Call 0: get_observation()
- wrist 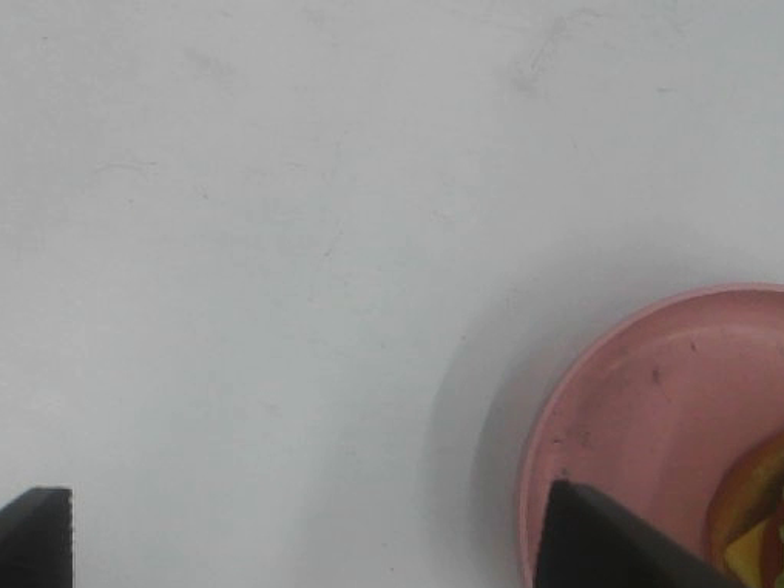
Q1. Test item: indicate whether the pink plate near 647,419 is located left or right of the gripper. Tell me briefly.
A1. Should be right.

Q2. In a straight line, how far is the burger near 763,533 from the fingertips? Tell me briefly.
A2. 23.8 centimetres in a straight line.

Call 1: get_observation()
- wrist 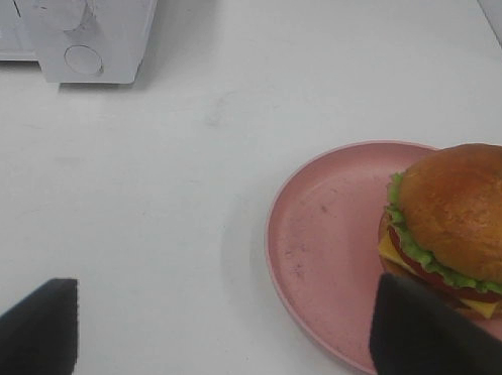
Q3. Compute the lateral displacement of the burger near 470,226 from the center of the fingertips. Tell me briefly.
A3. That's 15.1 centimetres to the right.

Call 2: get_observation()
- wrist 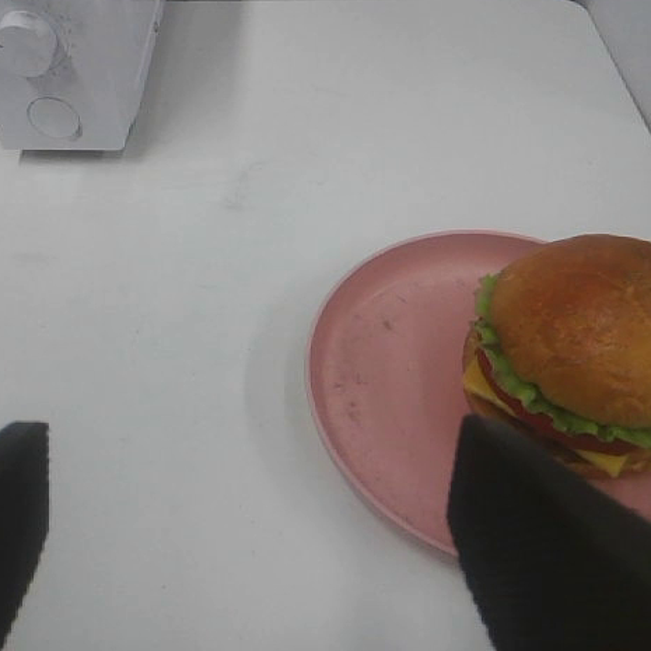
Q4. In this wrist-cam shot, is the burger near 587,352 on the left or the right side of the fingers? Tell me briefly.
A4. Looks like right.

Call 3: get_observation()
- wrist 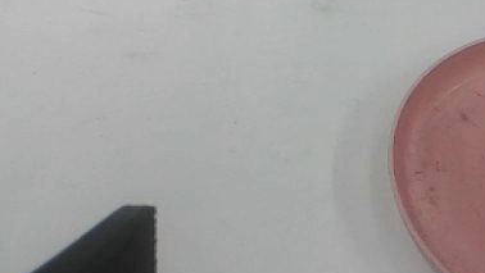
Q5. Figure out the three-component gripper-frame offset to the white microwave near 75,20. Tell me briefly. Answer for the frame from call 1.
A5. About 12.4 centimetres to the left, 4.6 centimetres up and 36.8 centimetres forward.

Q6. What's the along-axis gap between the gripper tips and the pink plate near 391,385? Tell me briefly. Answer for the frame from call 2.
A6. 24.5 centimetres in the pointing direction.

